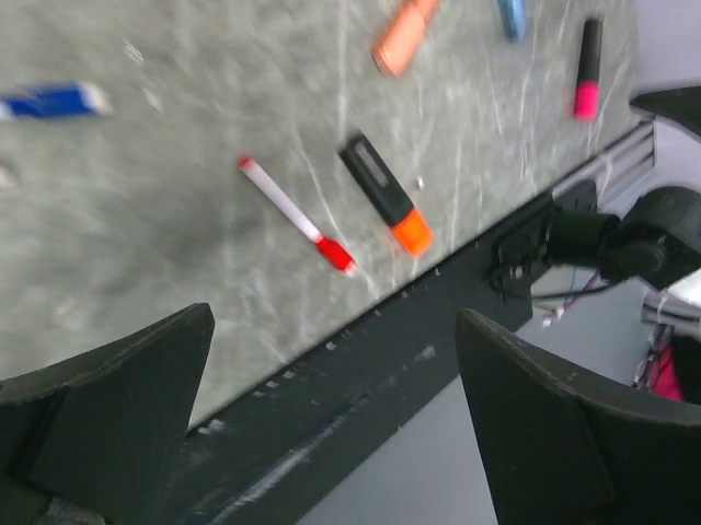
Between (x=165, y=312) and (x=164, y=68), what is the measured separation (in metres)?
0.14

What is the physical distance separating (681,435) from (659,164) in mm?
733

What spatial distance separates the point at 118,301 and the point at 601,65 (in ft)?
1.83

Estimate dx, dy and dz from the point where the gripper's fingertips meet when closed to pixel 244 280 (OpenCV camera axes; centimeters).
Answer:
(-6.1, -0.8, 12.6)

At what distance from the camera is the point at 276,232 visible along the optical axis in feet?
0.93

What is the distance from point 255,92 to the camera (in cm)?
25.9

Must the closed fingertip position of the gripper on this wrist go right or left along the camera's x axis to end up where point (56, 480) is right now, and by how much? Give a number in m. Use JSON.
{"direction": "left", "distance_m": 0.044}

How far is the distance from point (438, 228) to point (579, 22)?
0.969ft

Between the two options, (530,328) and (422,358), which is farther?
(530,328)

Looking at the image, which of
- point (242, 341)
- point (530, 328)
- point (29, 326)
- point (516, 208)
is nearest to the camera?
point (29, 326)

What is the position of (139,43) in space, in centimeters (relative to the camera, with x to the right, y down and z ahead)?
(-10.8, -11.4, 21.8)

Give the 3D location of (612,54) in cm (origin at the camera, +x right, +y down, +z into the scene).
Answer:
(31.6, -25.3, 50.8)

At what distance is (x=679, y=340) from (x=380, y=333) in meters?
0.69

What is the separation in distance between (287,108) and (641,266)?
12.66 inches

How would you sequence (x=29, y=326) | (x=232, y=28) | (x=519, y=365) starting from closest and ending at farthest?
(x=519, y=365) < (x=29, y=326) < (x=232, y=28)

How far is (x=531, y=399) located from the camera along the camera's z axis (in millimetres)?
85

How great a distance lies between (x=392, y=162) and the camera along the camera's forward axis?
33.1cm

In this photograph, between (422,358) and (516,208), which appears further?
(516,208)

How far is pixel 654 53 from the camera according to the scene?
563 millimetres

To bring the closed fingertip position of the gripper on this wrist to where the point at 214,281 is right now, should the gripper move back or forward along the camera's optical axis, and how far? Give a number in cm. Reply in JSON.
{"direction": "forward", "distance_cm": 11.3}

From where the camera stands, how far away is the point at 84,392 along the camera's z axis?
0.259 feet

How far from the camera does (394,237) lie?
34.6cm

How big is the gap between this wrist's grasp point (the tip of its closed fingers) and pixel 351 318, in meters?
0.18

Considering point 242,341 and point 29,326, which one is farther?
point 242,341

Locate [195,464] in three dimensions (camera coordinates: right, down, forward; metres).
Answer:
(-0.098, 0.128, 0.273)

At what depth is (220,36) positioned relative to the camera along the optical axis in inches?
9.50

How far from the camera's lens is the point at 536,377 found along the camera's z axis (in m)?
0.09
